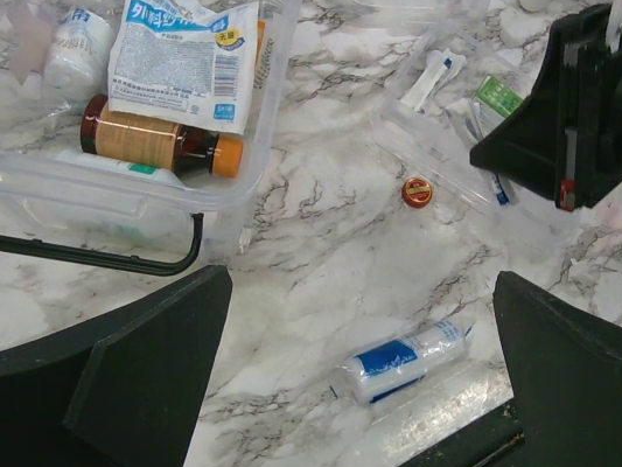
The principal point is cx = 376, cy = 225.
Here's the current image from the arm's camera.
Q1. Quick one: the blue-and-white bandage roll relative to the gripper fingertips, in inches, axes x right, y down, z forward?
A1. 1.0, 2.9, 6.3

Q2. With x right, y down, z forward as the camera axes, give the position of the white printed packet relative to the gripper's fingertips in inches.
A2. -5.1, -5.4, 6.2

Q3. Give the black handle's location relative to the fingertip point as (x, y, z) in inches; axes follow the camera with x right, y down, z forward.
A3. -5.0, 0.1, 3.7

